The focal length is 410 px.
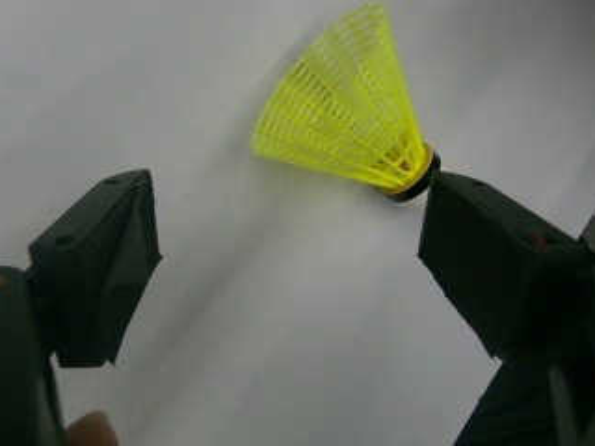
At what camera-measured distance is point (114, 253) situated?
8.3cm

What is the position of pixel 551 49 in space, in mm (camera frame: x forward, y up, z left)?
(214, 89, -129)

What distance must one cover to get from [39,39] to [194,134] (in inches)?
2.63

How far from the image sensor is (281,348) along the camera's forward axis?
170 millimetres

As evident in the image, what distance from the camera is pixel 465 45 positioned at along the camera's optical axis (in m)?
0.199

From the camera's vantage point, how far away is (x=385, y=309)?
184mm

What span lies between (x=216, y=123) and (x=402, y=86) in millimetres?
73

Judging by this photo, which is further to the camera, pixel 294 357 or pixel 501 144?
pixel 501 144

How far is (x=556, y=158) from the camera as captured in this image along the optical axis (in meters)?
0.213

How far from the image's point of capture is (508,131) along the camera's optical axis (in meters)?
0.205

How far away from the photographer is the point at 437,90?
0.194 metres

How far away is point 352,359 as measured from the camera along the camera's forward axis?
0.179m

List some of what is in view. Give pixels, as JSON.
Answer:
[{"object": "loose shuttlecock", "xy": [346, 110]}]

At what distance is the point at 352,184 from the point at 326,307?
5.5 cm

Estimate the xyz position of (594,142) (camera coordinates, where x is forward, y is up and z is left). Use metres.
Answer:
(0.220, 0.042, -0.154)

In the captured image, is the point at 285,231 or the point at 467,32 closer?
the point at 285,231

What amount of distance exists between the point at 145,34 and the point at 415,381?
0.622ft

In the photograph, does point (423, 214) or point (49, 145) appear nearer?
point (49, 145)
